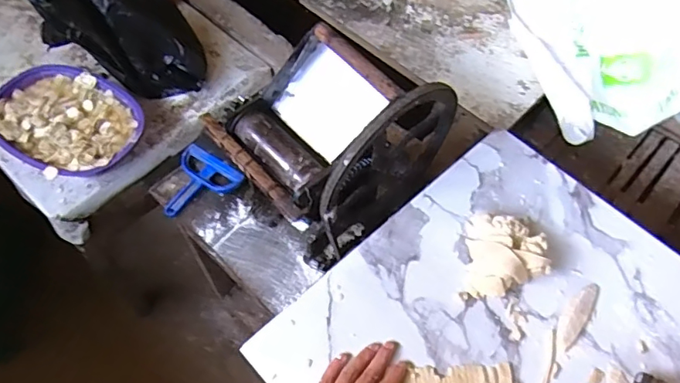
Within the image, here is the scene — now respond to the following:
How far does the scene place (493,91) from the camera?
1.13 metres

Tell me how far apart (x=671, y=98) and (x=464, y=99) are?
0.39 metres

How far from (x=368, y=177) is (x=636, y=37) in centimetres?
67.8

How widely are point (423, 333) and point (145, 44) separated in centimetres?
78.2

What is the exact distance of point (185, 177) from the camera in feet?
3.33

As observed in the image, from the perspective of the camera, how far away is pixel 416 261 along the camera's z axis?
0.69 meters

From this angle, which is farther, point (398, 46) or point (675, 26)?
point (398, 46)

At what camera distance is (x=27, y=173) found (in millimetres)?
1033

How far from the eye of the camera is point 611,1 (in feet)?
3.49

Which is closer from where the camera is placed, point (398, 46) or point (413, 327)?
point (413, 327)

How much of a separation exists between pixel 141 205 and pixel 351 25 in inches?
24.54

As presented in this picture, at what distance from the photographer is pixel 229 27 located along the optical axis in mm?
1253

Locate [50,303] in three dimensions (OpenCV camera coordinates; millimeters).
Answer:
(-860, 334, 1561)

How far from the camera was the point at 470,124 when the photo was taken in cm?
109.1

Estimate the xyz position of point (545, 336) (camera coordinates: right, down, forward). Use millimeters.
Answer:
(246, 173, 629)

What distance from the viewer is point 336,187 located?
2.245 feet

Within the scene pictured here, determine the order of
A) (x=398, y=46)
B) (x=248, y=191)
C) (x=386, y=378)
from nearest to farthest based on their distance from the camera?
1. (x=386, y=378)
2. (x=248, y=191)
3. (x=398, y=46)

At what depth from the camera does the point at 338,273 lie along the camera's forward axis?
67.2 cm

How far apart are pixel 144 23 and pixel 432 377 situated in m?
0.84

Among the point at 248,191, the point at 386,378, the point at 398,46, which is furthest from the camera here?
the point at 398,46

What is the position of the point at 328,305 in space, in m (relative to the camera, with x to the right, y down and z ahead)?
(-0.014, 0.141, 0.649)

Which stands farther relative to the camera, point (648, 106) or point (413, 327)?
point (648, 106)

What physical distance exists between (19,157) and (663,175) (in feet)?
4.61
